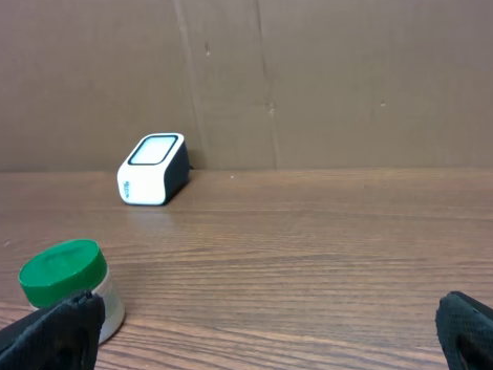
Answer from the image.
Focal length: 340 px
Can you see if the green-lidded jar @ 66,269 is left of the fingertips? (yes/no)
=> yes
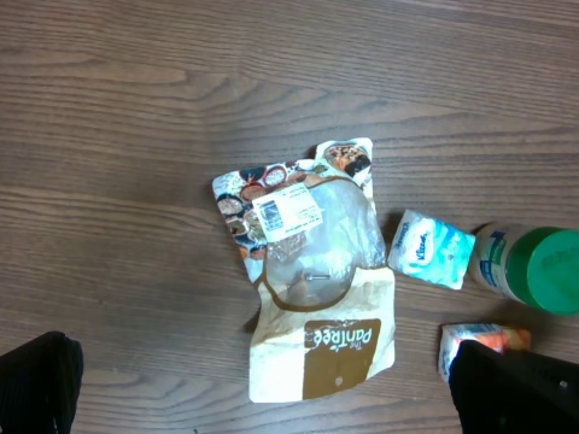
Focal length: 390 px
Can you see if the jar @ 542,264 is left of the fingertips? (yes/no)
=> no
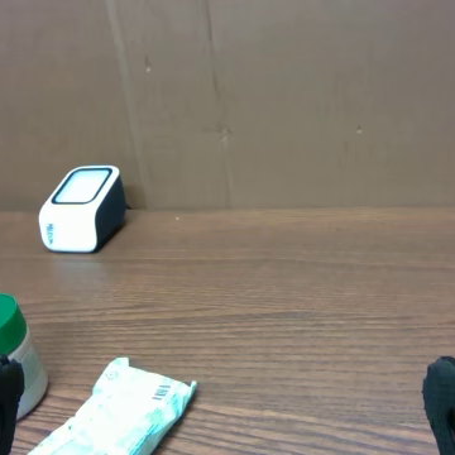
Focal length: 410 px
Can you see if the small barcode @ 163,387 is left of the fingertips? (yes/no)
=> yes
